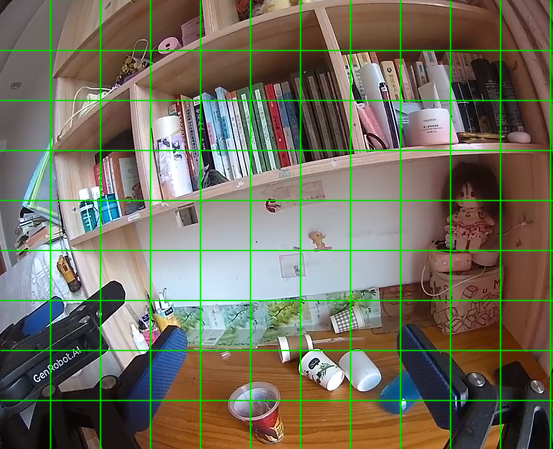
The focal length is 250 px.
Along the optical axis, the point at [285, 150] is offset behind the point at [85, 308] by 40.2 centimeters.
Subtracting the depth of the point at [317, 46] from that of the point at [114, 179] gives 19.4 centimeters.
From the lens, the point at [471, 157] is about 51.3 centimeters away.
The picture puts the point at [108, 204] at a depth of 61.1 centimeters.
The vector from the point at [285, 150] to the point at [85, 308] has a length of 46.9 centimeters.
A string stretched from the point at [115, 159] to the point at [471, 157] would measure 101.1 centimeters.
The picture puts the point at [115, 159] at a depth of 63.5 centimeters.
